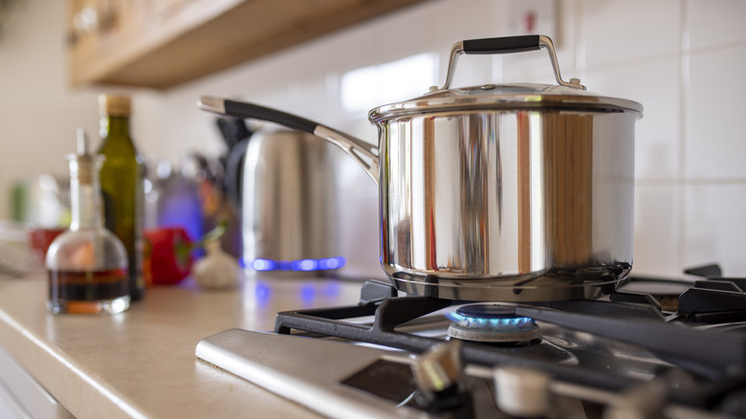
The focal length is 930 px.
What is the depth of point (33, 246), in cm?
140.7
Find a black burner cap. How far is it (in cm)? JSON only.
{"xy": [487, 311], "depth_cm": 78.1}
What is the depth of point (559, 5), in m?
1.097
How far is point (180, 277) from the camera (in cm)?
128.7
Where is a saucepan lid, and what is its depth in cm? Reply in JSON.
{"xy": [504, 91], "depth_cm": 73.3}
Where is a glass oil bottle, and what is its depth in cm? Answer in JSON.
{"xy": [86, 248], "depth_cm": 103.4}
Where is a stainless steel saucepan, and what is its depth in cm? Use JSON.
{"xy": [497, 185], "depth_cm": 71.2}
